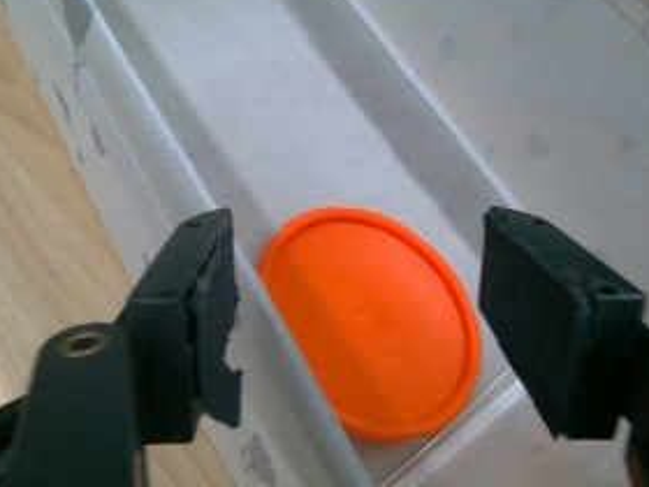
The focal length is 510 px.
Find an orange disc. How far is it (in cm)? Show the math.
Pixel: (367, 321)
Endpoints: (321, 210), (442, 427)
Span in the image = sqrt((442 - 321)^2 + (427 - 210)^2) = 248 px
Real span ≈ 15.0 cm
Depth = focal length * real span / span in the image = 510 * 15.0 / 248 = 30.8 cm
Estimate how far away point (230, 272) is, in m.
0.092
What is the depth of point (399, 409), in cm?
29.6
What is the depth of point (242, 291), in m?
0.097
